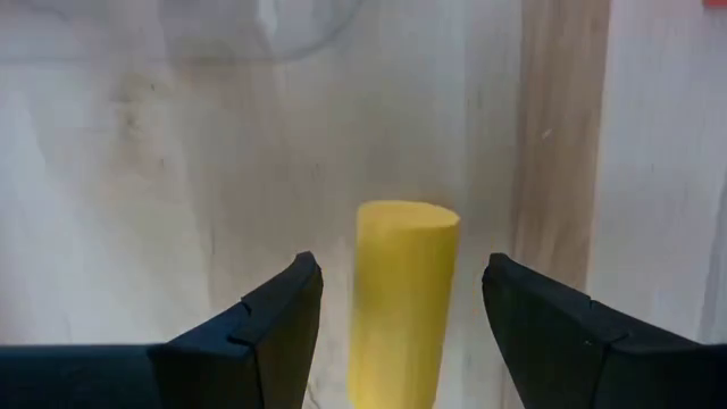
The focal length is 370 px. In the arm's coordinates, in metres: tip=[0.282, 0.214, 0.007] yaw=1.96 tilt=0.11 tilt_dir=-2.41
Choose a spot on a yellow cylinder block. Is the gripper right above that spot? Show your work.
Yellow cylinder block: at (404, 297)
Spot straight below the gripper: (401, 272)
Offset right in the picture ≈ 0.000 m
Offset up in the picture ≈ -0.002 m
Picture right, in the arm's axes = (cos(yaw), sin(yaw)) = (cos(1.96), sin(1.96)) = (-0.379, 0.925)
Picture up, in the arm's axes = (-sin(yaw), cos(yaw)) = (-0.925, -0.379)
Move = offset right × picture right + offset up × picture up = 0.000 × (-0.379, 0.925) + (-0.002) × (-0.925, -0.379) = (0.002, 0.001) m
Target = tip + move = (0.282, 0.214) + (0.002, 0.001) = (0.284, 0.215) m
Length of the move = √(0.002² + 0.001²) = 0.002 m
Lined up (within 0.02 m)? 0.002 < 0.02, so yes
